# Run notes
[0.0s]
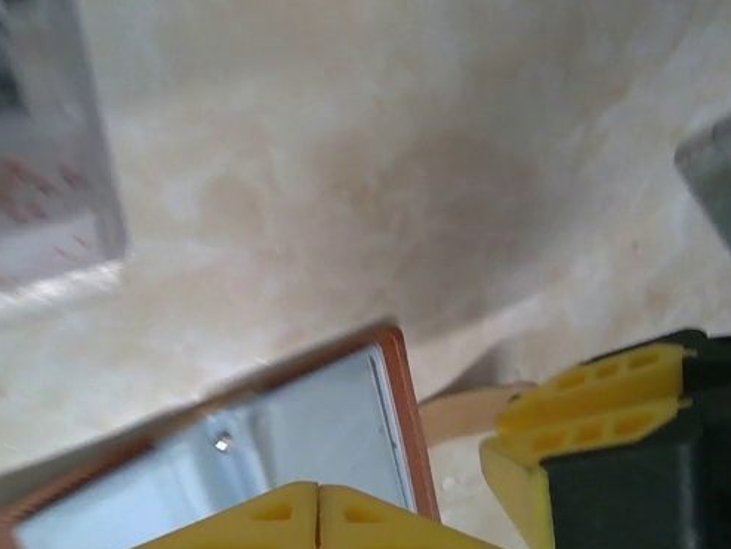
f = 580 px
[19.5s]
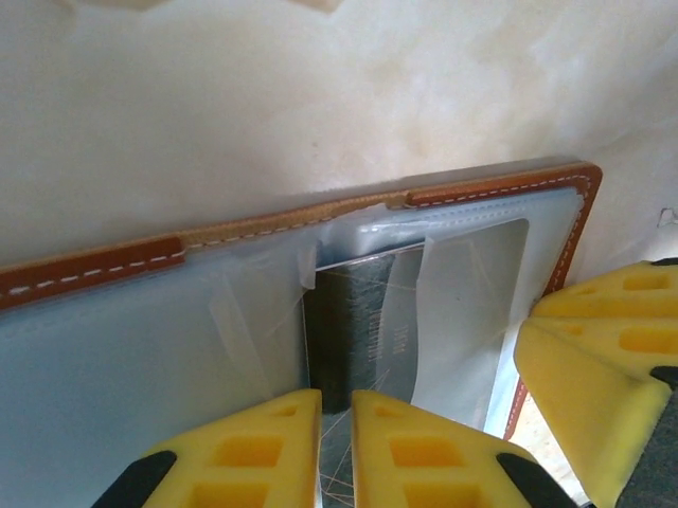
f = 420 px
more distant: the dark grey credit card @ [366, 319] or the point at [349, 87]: the dark grey credit card @ [366, 319]
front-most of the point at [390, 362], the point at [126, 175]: the point at [126, 175]
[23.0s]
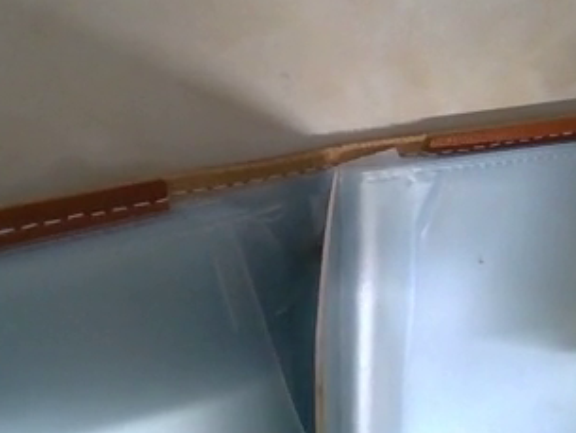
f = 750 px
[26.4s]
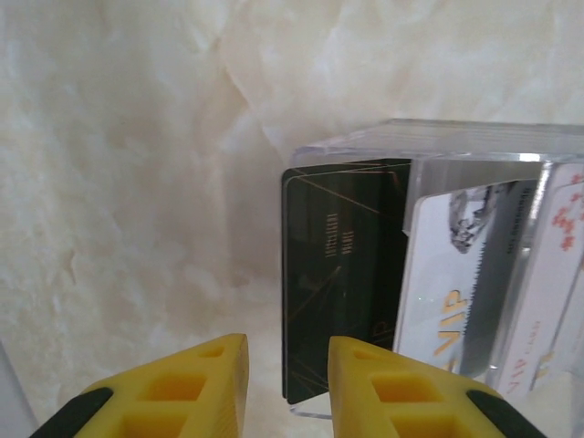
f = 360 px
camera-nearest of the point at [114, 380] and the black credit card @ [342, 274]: the point at [114, 380]
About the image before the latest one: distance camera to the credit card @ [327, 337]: 5 in
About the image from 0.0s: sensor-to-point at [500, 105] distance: 9 in
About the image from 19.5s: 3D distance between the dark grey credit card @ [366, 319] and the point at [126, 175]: 2 in
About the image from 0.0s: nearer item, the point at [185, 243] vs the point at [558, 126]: the point at [185, 243]
